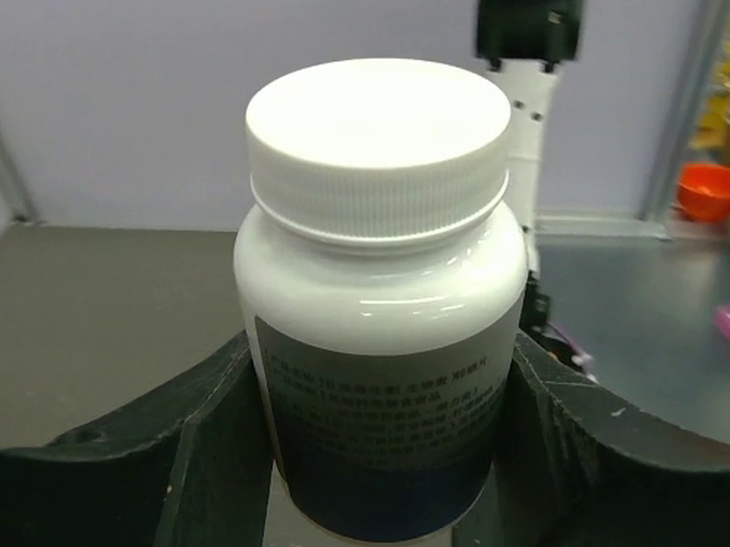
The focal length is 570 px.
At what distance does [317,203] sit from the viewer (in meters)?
0.074

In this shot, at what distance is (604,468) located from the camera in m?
0.067

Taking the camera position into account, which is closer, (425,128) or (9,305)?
(425,128)

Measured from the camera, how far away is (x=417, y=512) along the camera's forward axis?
109mm

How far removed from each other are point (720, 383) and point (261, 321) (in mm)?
671

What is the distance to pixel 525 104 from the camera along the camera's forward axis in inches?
19.32

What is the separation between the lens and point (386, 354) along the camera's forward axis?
83 mm

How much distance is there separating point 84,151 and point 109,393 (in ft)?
1.416

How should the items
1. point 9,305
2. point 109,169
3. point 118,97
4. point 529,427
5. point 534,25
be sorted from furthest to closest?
point 109,169, point 118,97, point 9,305, point 534,25, point 529,427

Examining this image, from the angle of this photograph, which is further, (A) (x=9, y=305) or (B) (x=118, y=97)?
(B) (x=118, y=97)

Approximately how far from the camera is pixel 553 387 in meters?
0.097

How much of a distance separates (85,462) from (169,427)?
0.097 feet

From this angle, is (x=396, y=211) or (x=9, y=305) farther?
(x=9, y=305)

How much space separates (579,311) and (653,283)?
11.9cm

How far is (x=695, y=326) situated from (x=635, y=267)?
119 mm

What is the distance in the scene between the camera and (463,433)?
0.101m

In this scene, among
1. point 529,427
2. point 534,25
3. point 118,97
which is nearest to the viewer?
point 529,427

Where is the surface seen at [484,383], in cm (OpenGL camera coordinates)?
(2.0, -1.8, -9.6)

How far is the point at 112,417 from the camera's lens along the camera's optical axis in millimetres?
86

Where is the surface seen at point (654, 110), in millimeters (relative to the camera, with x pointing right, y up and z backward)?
(388, 218, -747)

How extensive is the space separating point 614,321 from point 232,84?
0.595 m

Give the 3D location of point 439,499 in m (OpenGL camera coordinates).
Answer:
(0.014, -0.043, -0.109)

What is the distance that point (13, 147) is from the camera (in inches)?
35.66
